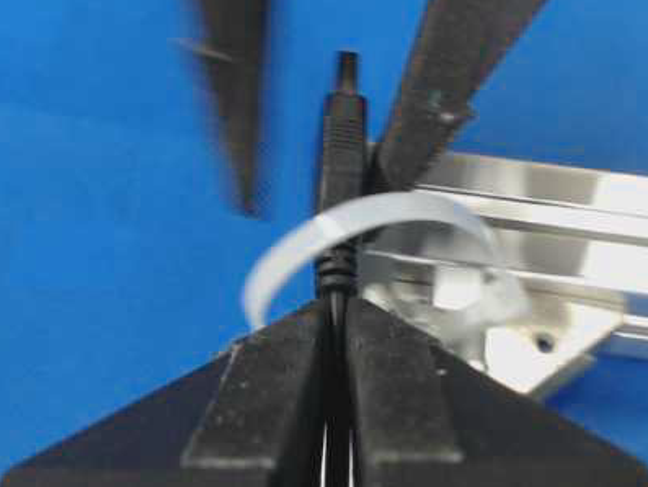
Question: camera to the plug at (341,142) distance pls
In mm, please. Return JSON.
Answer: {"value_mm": 157}

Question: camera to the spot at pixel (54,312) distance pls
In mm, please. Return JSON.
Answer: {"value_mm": 222}

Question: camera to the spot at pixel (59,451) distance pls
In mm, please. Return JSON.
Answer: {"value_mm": 96}

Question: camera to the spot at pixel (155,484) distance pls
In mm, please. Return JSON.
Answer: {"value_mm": 88}

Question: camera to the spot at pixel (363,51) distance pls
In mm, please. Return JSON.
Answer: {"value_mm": 264}

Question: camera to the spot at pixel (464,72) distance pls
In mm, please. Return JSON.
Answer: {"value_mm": 134}

